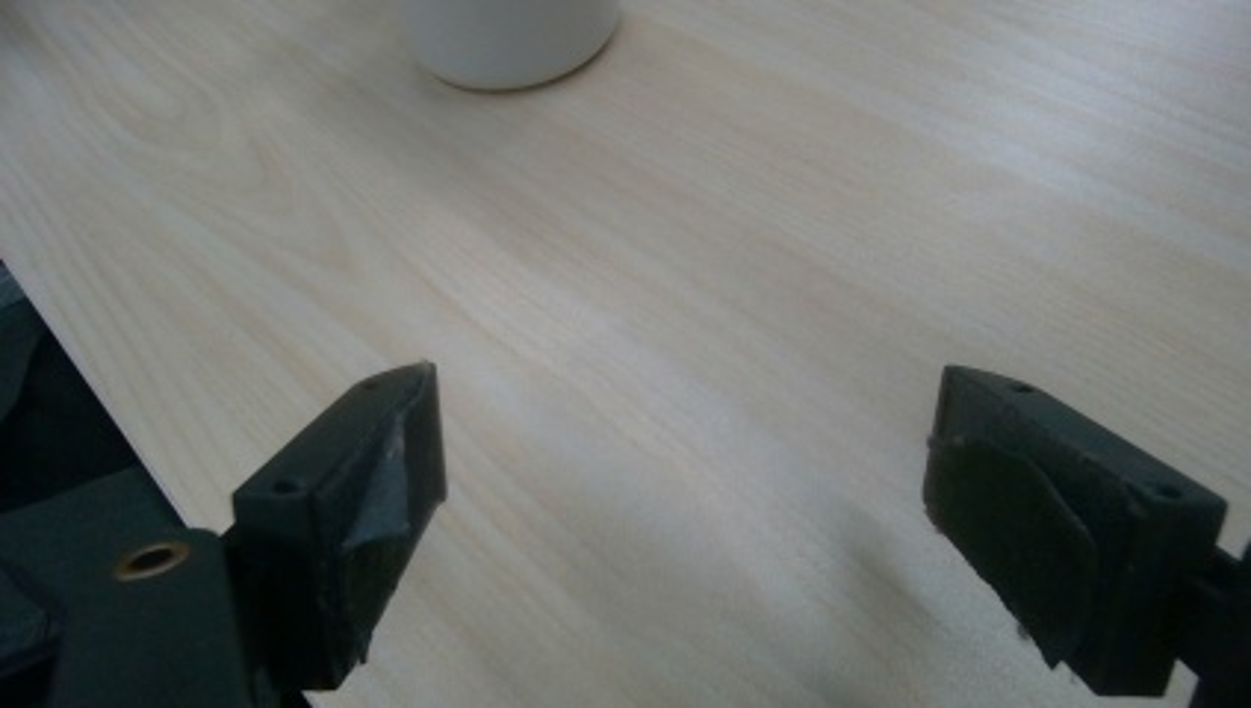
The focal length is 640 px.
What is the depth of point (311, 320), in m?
0.16
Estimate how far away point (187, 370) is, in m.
0.15
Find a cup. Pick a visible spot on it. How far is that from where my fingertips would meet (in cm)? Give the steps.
Where the fingertips would meet: pixel (675, 391), depth ≈ 11.2 cm
Cup: pixel (508, 36), depth ≈ 18.4 cm
Forward = object depth − fingertip depth = 18.4 − 11.2 = 7.2 cm
Right of the fingertips ≈ -4.2 cm
Down from the fingertips ≈ -9.8 cm
Straight-line distance = √(forward² + right² + down²) = √(7.2² + (-4.2)² + (-9.8)²) = 12.9 cm
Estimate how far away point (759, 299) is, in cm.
15.0
